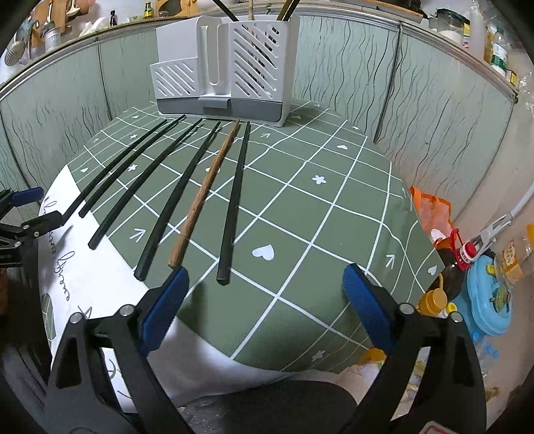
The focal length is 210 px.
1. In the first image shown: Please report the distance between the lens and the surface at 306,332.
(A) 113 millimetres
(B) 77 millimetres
(A)
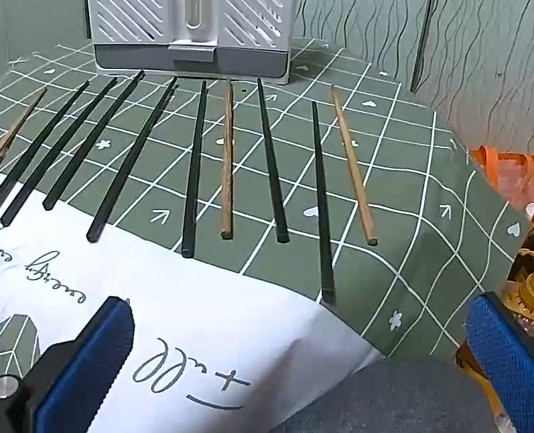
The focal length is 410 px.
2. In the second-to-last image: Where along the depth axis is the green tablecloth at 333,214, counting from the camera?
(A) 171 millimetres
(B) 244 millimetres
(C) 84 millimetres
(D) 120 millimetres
(A)
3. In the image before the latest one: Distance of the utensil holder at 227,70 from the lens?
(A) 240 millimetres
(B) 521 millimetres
(A)
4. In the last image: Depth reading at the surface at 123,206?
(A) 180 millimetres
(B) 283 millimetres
(B)
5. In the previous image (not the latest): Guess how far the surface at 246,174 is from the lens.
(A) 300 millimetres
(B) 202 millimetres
(B)
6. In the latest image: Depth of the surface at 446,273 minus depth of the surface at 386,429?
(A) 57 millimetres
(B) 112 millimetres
(B)
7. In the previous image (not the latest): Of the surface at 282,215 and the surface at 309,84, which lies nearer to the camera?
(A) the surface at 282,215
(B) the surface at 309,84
(A)
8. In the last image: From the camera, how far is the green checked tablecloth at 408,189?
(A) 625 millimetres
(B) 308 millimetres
(B)
